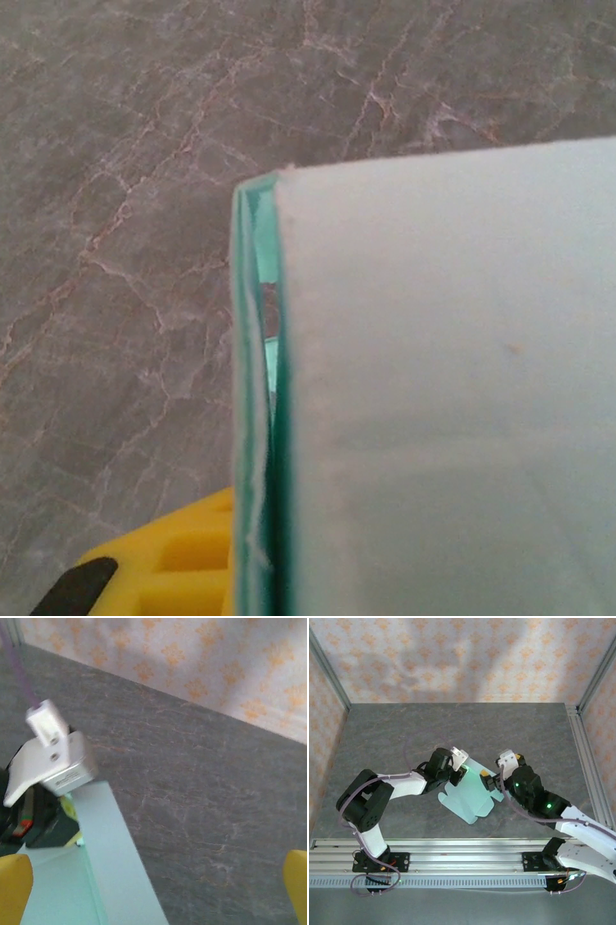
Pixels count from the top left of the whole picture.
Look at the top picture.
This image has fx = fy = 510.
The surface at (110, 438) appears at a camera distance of 0.151 metres.
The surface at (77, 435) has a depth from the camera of 0.150 metres.
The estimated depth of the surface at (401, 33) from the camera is 0.247 metres.
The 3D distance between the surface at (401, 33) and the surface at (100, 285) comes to 0.188 metres.
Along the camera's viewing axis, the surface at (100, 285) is 0.173 metres out.
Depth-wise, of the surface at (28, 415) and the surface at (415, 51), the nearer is the surface at (28, 415).
